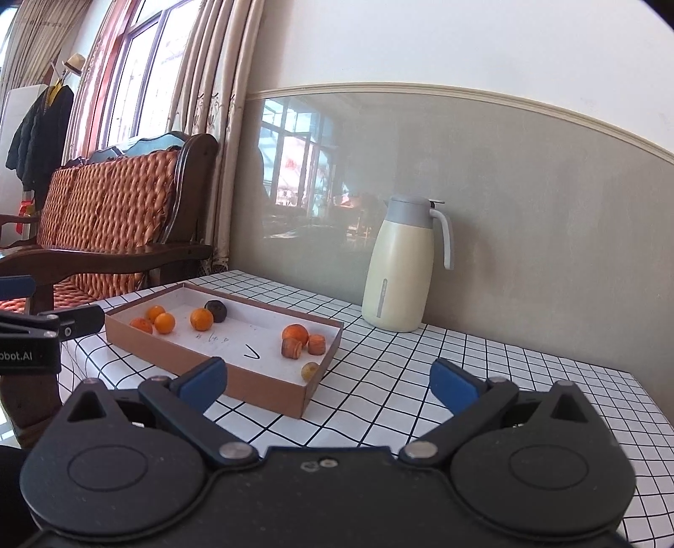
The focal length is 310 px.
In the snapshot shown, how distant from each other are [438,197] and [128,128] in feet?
5.732

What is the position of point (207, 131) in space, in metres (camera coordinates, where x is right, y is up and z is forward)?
(-0.391, 0.500, 0.872)

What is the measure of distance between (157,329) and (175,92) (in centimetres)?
91.5

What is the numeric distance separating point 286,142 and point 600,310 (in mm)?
938

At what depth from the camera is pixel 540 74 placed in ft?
1.668

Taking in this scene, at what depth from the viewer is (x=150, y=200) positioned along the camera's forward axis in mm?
821

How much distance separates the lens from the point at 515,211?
604 millimetres

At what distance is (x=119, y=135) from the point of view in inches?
64.11

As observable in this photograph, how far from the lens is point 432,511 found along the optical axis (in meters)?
0.040

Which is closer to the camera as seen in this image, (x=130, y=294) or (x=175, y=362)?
(x=175, y=362)

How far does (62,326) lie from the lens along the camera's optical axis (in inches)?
5.25

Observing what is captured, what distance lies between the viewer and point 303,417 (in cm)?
34.1

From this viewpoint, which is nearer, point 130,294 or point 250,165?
point 130,294

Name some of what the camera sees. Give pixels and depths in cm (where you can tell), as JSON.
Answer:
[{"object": "cream thermos jug", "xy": [400, 266], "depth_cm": 60.1}, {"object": "dark round fruit", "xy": [215, 311], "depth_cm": 53.4}, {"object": "small yellowish fruit", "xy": [310, 371]}, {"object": "shallow cardboard tray", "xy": [270, 392], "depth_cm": 33.5}]

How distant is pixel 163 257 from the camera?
2.399ft

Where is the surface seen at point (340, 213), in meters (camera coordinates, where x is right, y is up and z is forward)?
(0.029, 0.189, 0.795)

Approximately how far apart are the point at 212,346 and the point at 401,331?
369mm
